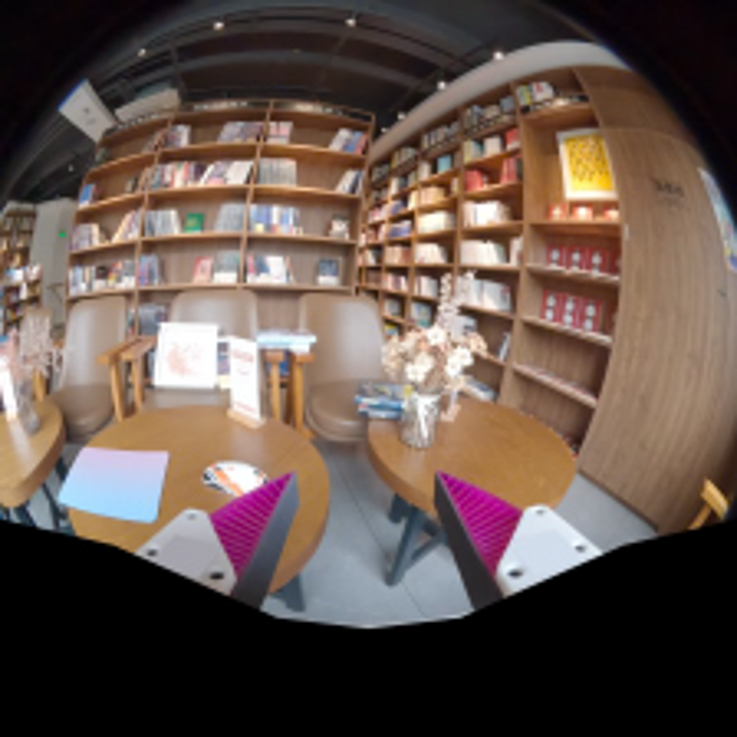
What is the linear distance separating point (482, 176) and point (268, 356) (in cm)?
248.7

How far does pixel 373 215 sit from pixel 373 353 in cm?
377.5

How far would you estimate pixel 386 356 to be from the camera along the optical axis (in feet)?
1.950

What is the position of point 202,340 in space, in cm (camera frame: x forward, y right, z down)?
(107.8, -70.8, -11.3)

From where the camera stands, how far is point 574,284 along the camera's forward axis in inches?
63.84

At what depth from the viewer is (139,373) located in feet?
2.758

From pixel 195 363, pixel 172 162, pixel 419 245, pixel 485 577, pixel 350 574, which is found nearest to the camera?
pixel 485 577

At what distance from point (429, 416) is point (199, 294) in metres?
1.129

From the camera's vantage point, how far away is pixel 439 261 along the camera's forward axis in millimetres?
2768

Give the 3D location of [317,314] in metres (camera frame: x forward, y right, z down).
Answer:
(1.312, -0.238, -0.246)

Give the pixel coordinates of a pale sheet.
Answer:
(113, 485)

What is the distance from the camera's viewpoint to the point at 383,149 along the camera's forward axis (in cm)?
327.5

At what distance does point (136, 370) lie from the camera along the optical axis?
2.688 feet

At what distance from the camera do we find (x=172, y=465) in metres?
0.449

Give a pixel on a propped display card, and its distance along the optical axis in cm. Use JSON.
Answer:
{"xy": [185, 353], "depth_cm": 103.6}

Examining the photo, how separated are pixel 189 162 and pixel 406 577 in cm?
272.4

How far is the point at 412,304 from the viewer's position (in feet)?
11.219

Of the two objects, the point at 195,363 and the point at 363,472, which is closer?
the point at 195,363

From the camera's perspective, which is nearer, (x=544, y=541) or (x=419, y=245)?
(x=544, y=541)
